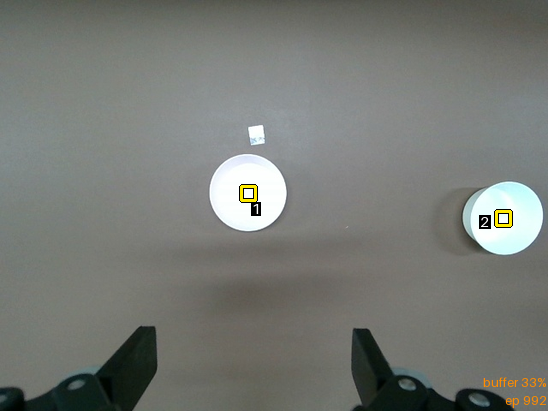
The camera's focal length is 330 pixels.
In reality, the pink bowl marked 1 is 5.0 inches wide.
